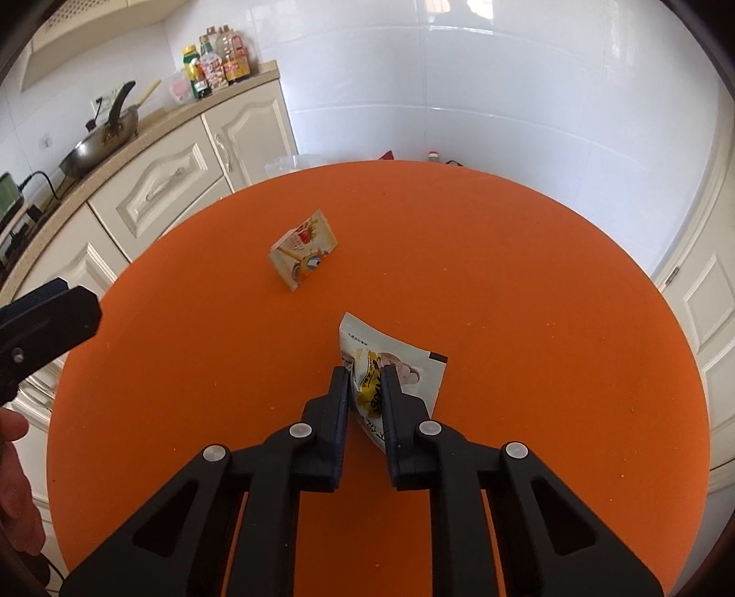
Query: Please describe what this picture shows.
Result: A dark gripper holds a crumpled printed packet over a round orange table, on which another small packet lies, with white kitchen cabinets, a pan and bottles in the background.
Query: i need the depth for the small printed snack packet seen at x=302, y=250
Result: 18.0 cm
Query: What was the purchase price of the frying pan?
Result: The photo cannot show that.
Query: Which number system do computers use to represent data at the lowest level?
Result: The binary system.
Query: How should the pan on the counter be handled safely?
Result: Grasp it firmly by its handle and keep it level, treating the metal as possibly hot.
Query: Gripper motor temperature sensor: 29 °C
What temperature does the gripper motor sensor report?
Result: The sensor reports 29 °C.
